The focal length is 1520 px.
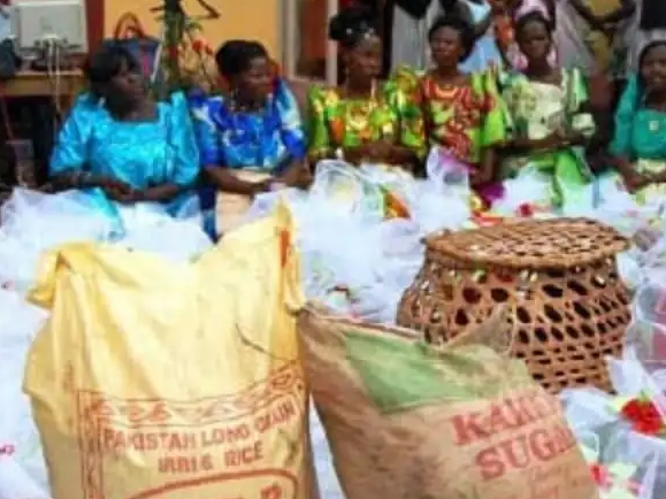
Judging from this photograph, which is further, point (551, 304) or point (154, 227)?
point (154, 227)

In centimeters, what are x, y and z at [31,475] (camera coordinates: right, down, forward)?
(-62, 47, 316)

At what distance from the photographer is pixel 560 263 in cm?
346

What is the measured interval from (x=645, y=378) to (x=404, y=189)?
91.6 inches

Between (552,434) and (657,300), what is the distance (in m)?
1.53

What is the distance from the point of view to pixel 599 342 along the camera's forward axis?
345cm

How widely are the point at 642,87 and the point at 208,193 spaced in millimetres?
1885

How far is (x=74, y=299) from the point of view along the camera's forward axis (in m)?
2.37

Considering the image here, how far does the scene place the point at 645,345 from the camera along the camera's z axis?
3482 mm

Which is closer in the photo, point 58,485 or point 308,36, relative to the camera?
point 58,485

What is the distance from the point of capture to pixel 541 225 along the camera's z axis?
387 cm

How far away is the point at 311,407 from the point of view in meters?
2.59

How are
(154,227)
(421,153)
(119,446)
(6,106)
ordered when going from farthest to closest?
(6,106) > (421,153) > (154,227) > (119,446)

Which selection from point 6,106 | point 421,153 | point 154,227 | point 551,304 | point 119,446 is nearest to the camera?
point 119,446

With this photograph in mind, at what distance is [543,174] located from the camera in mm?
6093

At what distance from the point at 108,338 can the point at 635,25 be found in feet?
20.4

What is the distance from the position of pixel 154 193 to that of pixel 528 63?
197 cm

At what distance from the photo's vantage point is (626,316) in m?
3.57

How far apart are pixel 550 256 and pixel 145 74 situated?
278cm

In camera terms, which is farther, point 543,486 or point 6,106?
point 6,106

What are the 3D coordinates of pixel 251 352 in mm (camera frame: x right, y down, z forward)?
(-128, 162, 2404)

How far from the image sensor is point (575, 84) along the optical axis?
6.47 m

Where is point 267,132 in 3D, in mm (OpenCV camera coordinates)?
(-248, -444, 5831)
